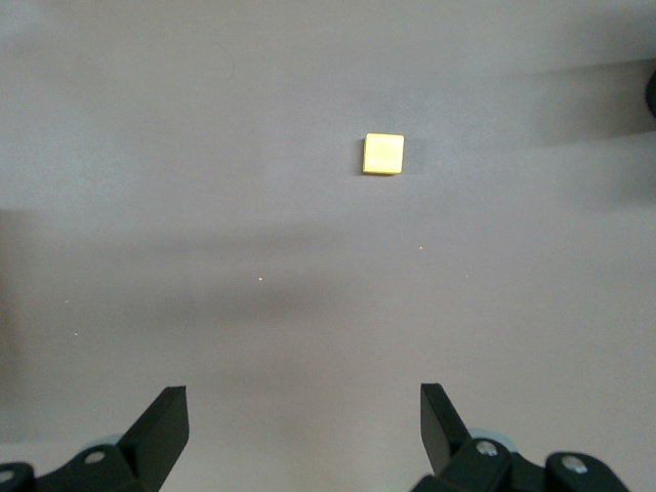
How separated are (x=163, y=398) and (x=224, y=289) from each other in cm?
46.8

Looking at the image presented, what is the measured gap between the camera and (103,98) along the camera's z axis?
57.3 centimetres

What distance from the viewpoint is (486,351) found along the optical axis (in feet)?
2.010

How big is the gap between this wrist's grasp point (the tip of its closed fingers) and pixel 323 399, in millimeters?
506

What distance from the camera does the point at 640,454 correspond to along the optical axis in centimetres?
63.1

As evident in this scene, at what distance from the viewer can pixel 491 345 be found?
2.004 feet

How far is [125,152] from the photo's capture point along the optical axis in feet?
1.917

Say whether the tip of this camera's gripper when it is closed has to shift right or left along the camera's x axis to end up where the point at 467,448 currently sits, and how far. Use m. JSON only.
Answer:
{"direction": "right", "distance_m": 0.048}

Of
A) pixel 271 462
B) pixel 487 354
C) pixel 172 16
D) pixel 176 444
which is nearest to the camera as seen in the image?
pixel 176 444

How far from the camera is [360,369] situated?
625mm

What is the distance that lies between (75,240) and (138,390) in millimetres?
260

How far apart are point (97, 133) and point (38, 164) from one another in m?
0.106

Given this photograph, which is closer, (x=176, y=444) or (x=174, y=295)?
(x=176, y=444)

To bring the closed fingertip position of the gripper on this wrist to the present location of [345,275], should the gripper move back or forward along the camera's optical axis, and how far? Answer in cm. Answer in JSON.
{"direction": "forward", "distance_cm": 43.8}

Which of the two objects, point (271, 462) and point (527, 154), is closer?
point (527, 154)

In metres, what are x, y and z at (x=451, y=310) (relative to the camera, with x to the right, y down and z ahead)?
(0.184, 0.095, 0.604)

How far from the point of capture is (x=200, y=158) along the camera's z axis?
0.582 meters

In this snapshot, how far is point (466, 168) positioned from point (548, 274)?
202 mm

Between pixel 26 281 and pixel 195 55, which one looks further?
pixel 26 281

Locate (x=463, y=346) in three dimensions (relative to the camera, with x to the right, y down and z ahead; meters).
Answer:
(0.206, 0.154, 0.613)

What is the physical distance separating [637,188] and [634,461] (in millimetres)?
438

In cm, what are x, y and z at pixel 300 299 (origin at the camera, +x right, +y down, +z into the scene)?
(-4.6, 8.0, 61.0)

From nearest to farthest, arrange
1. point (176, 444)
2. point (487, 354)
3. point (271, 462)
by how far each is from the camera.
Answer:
point (176, 444) → point (487, 354) → point (271, 462)

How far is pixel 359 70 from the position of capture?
556mm

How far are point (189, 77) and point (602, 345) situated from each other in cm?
73.7

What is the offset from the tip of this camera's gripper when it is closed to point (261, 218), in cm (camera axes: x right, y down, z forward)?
(-9.2, -10.3, 42.9)

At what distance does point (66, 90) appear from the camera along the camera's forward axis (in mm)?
573
